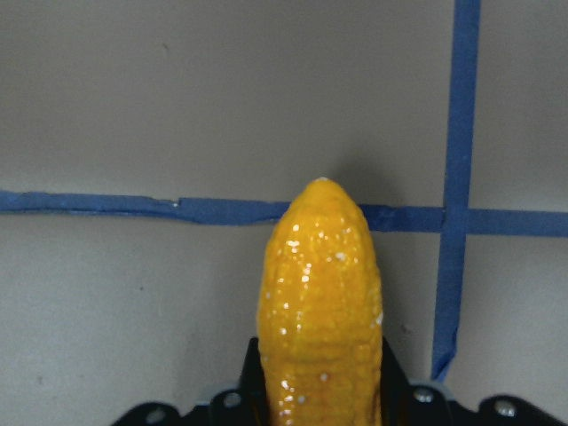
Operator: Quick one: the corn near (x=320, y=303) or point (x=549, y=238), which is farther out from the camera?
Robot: Point (x=549, y=238) lies farther out.
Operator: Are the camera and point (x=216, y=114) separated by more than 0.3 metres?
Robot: no
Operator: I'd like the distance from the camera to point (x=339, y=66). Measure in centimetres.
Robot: Approximately 15.1 centimetres.
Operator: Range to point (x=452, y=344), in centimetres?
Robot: Depth: 16.1 centimetres.
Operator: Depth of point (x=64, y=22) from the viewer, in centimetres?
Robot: It's roughly 14.6 centimetres from the lens.
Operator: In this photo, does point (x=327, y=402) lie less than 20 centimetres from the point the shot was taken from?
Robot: yes
